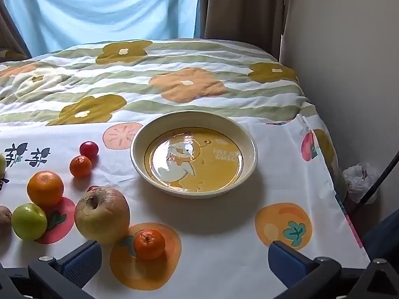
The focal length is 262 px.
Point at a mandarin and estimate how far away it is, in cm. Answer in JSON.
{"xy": [148, 243], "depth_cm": 30.1}
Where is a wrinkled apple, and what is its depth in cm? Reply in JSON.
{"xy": [103, 213], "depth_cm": 29.0}
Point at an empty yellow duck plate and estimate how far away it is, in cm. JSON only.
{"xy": [141, 166], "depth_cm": 39.2}
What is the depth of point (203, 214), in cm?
36.2
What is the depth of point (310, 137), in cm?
43.2
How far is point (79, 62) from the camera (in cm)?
113.7
